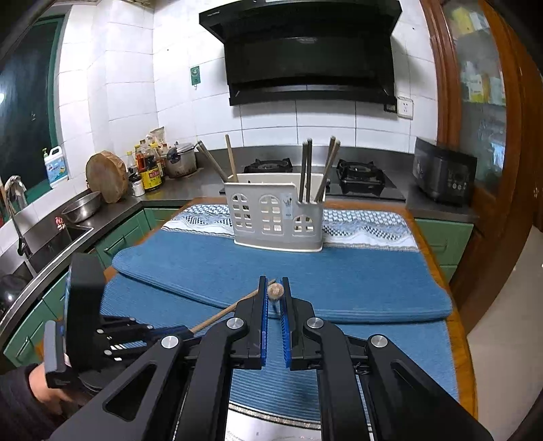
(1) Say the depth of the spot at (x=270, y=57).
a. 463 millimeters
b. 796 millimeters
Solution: b. 796 millimeters
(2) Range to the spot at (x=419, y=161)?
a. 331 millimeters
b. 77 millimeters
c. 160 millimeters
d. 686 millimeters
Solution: d. 686 millimeters
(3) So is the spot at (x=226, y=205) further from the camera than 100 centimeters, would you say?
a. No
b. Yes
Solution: a. No
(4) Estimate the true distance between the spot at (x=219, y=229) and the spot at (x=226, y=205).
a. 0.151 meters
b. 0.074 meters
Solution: a. 0.151 meters
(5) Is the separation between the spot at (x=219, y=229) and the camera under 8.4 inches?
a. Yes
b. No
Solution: b. No
